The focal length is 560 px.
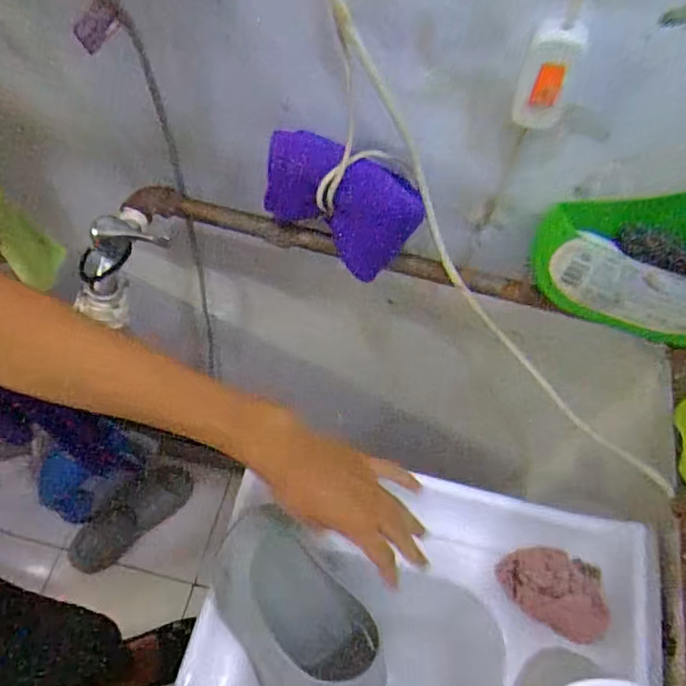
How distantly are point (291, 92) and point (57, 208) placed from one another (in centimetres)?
32.7

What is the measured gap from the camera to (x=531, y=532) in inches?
22.28

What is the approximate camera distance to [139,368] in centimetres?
36.3

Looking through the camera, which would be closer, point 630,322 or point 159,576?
point 630,322

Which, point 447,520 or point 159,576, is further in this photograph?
point 159,576

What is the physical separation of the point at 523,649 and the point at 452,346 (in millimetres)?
376

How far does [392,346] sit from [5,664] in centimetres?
62.9

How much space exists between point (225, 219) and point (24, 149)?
0.22 meters

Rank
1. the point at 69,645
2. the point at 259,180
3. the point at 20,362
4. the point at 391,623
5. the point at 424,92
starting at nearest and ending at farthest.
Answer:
1. the point at 20,362
2. the point at 424,92
3. the point at 259,180
4. the point at 391,623
5. the point at 69,645

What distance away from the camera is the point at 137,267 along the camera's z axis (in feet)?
2.48

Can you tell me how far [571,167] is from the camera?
0.45 m

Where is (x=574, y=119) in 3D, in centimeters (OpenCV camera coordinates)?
(16.9, -16.3, 41.2)

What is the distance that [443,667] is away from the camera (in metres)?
0.59

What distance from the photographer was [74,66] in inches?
18.97

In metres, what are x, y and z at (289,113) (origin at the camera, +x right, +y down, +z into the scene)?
(-0.045, -0.194, 0.477)

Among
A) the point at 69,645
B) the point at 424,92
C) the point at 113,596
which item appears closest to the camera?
the point at 424,92

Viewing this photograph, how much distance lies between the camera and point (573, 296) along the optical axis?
48.3 cm

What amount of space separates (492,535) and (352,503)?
208mm

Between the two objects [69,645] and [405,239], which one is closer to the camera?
[405,239]

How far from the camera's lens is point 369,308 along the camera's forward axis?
722 millimetres

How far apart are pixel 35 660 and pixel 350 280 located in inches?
25.01

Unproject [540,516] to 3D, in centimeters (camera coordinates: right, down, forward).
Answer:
(19.8, 17.4, 56.6)

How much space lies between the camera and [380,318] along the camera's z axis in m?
0.74
